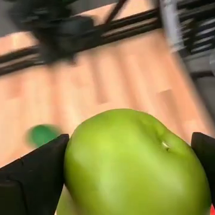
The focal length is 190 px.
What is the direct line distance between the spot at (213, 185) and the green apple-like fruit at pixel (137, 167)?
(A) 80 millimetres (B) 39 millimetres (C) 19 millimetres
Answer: B
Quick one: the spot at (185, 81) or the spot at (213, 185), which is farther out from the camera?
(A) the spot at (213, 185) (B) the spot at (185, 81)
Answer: B
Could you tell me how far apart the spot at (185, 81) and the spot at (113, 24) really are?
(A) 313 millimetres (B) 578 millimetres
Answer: A
